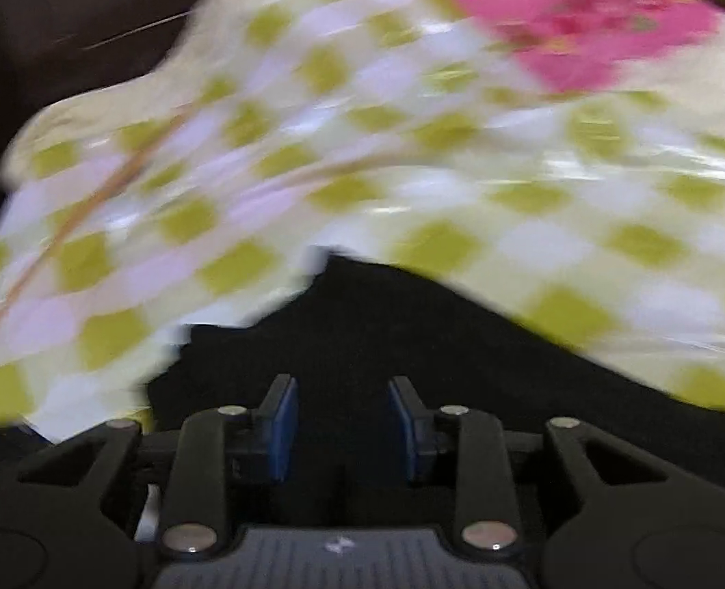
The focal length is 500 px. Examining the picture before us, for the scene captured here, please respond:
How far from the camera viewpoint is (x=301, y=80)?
1.771 ft

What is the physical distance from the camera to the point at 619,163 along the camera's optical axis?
0.422 meters

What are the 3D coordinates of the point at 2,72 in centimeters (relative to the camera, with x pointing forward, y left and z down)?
(55.3, 52.0, -31.8)

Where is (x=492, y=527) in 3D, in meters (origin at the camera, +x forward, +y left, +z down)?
(0.061, -0.017, 0.031)

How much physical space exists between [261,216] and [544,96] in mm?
362

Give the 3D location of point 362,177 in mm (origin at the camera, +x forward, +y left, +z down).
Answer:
(445, -1, -103)

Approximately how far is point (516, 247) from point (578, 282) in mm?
58

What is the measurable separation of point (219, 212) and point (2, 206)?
0.393m

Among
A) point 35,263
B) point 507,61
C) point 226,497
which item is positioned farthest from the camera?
point 507,61

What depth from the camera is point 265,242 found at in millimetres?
413

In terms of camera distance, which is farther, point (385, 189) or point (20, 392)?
point (385, 189)

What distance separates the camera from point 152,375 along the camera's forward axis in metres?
0.308

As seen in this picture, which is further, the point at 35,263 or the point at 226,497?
the point at 35,263

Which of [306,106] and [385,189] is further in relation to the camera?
[306,106]

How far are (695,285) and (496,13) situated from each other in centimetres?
52.9

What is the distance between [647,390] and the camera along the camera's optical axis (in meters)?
0.235

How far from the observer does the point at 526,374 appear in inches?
10.31

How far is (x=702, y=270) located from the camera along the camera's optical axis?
313 millimetres

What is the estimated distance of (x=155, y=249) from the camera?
438 millimetres

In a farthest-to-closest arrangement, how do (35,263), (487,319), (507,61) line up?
(507,61), (35,263), (487,319)

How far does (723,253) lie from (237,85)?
549 mm

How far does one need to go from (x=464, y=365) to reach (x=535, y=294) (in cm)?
8.4

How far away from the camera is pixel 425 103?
1.741ft
